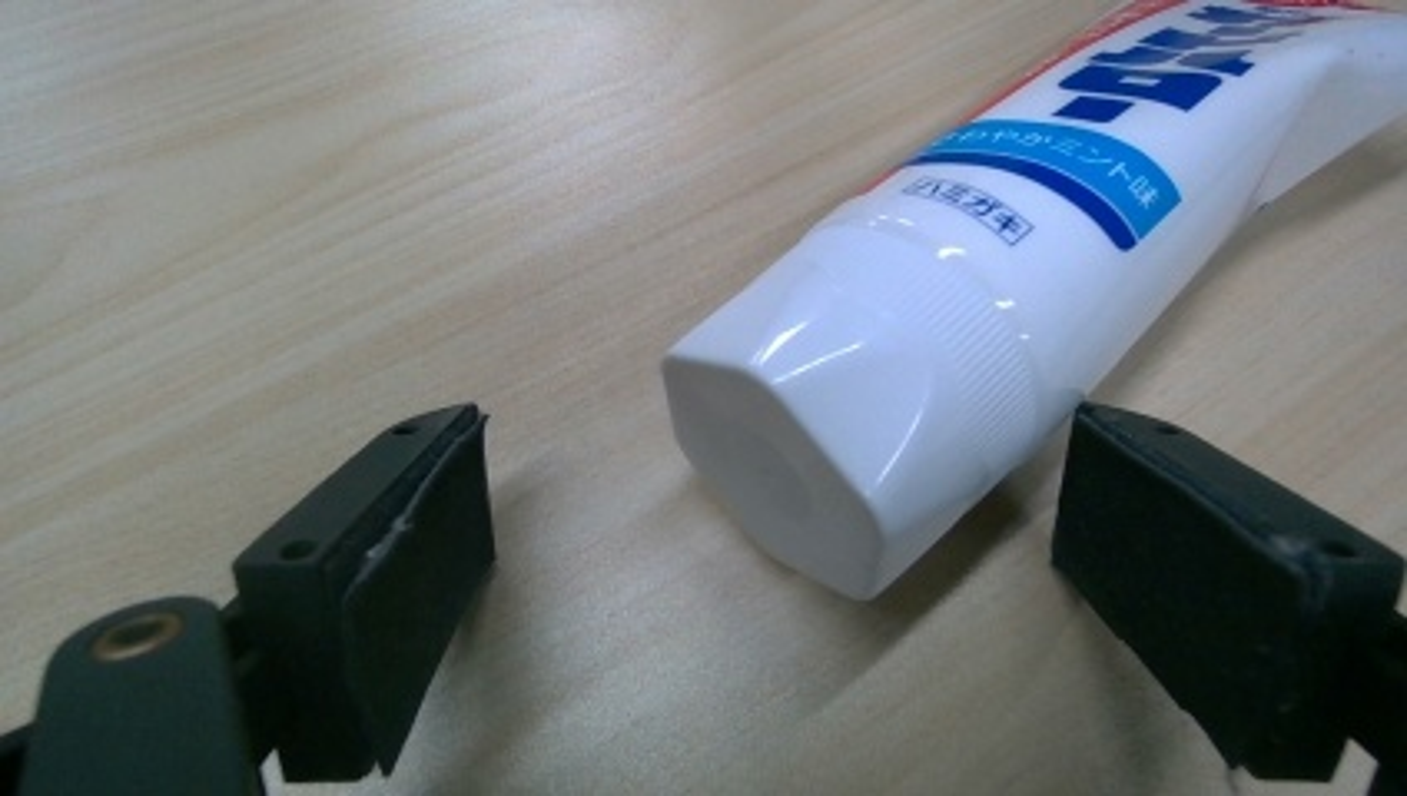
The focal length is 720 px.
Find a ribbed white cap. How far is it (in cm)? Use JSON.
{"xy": [847, 383], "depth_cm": 7.6}
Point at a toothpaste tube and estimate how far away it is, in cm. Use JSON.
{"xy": [897, 363], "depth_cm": 7.7}
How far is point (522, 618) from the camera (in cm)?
10.3
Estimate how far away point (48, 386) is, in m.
0.119
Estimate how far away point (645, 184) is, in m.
0.140
